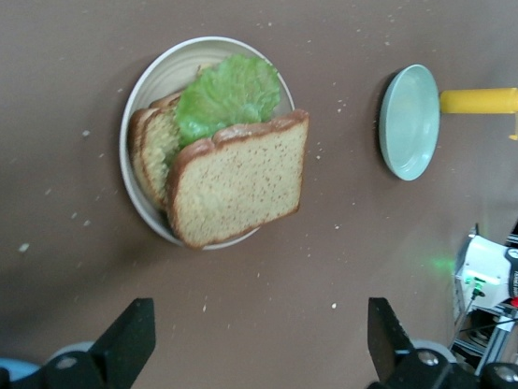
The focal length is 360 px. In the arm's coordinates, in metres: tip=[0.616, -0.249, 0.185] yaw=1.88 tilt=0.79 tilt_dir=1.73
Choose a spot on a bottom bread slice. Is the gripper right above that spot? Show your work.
Bottom bread slice: pixel (233, 182)
Spot straight below the gripper: (107, 214)
Offset right in the picture ≈ 0.090 m
Offset up in the picture ≈ 0.021 m
Picture right, in the arm's axes = (cos(yaw), sin(yaw)) = (cos(1.88), sin(1.88)) = (-0.304, 0.953)
Picture up, in the arm's axes = (-sin(yaw), cos(yaw)) = (-0.953, -0.304)
Move = offset right * picture right + offset up * picture up = 0.090 * (-0.304, 0.953) + 0.021 * (-0.953, -0.304) = (-0.047, 0.079) m
New position = tip + move = (0.616, -0.249) + (-0.047, 0.079) = (0.569, -0.170) m
Distance to move = sqrt((-0.047)^2 + 0.079^2) = 0.092 m
Lined up (within 0.02 m)? 0.092 >= 0.02, so no
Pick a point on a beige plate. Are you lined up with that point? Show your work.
Beige plate: pixel (173, 70)
Spot straight below the gripper: (107, 214)
Offset right in the picture ≈ 0.065 m
Offset up in the picture ≈ 0.118 m
Picture right, in the arm's axes = (cos(yaw), sin(yaw)) = (cos(1.88), sin(1.88)) = (-0.304, 0.953)
Picture up, in the arm's axes = (-sin(yaw), cos(yaw)) = (-0.953, -0.304)
Move = offset right * picture right + offset up * picture up = 0.065 * (-0.304, 0.953) + 0.118 * (-0.953, -0.304) = (-0.132, 0.026) m
New position = tip + move = (0.616, -0.249) + (-0.132, 0.026) = (0.484, -0.223) m
Distance to move = sqrt((-0.132)^2 + 0.026^2) = 0.135 m
Lined up (within 0.02 m)? 0.135 >= 0.02, so no
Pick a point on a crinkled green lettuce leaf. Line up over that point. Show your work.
Crinkled green lettuce leaf: pixel (237, 92)
Spot straight below the gripper: (107, 214)
Offset right in the picture ≈ 0.103 m
Offset up in the picture ≈ 0.098 m
Picture right, in the arm's axes = (cos(yaw), sin(yaw)) = (cos(1.88), sin(1.88)) = (-0.304, 0.953)
Picture up, in the arm's axes = (-sin(yaw), cos(yaw)) = (-0.953, -0.304)
Move = offset right * picture right + offset up * picture up = 0.103 * (-0.304, 0.953) + 0.098 * (-0.953, -0.304) = (-0.125, 0.068) m
New position = tip + move = (0.616, -0.249) + (-0.125, 0.068) = (0.491, -0.181) m
Distance to move = sqrt((-0.125)^2 + 0.068^2) = 0.142 m
Lined up before moving (within 0.02 m)? 0.142 >= 0.02, so no
